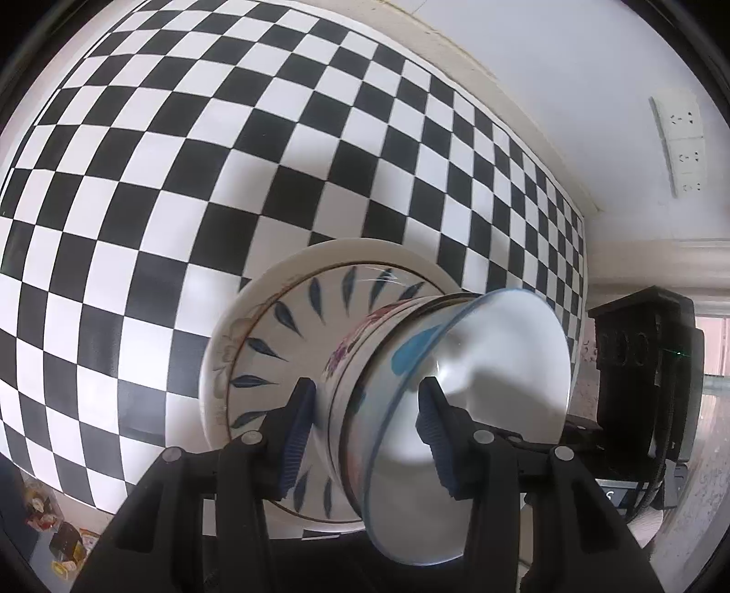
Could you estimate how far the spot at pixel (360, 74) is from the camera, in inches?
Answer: ~9.0 inches
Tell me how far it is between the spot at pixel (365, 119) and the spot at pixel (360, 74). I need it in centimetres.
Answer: ~6.9 centimetres
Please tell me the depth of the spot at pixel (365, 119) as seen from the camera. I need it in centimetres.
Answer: ~23.5 centimetres
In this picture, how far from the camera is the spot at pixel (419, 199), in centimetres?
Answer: ~26.8 centimetres
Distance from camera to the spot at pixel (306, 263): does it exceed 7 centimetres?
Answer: yep
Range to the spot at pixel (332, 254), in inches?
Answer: ~6.9 inches
